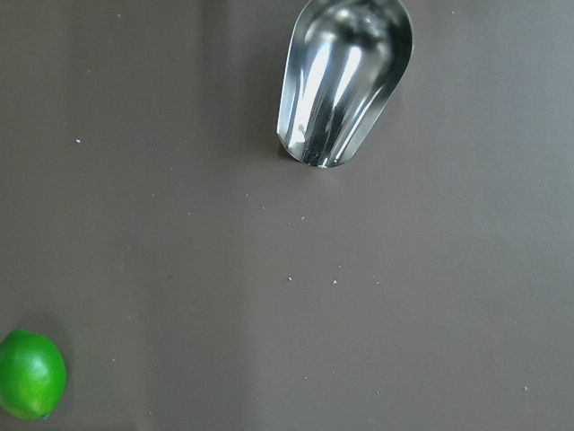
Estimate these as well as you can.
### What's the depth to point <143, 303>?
14.5 in

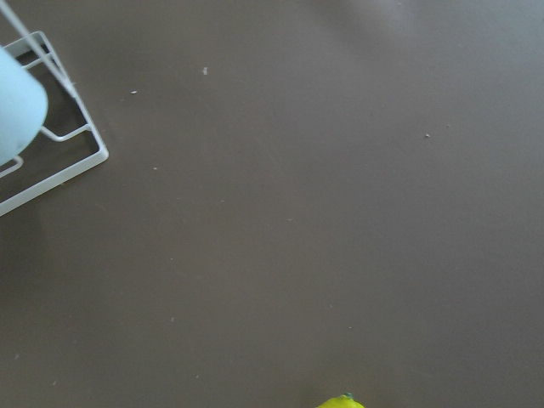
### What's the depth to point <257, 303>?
11.5 in

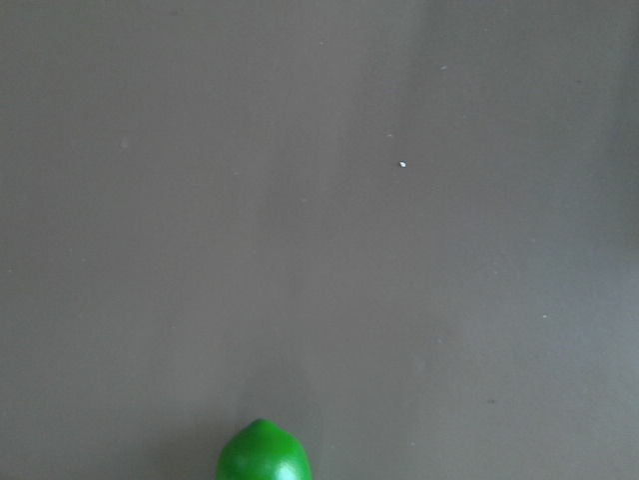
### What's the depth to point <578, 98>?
10.5 in

